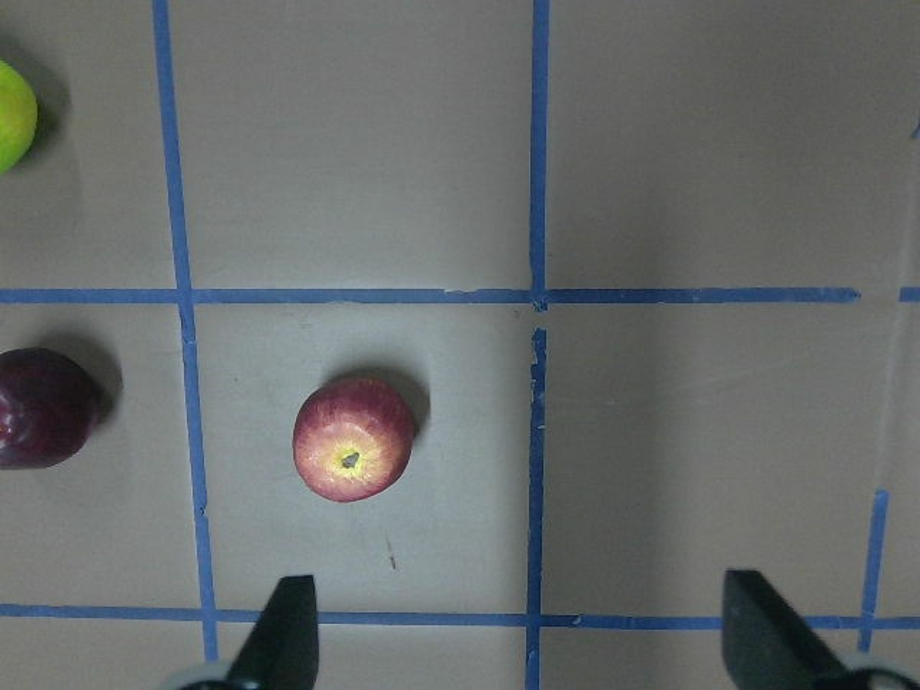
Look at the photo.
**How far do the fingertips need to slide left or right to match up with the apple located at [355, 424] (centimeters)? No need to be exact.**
8 cm left

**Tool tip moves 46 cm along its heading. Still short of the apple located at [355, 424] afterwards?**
no

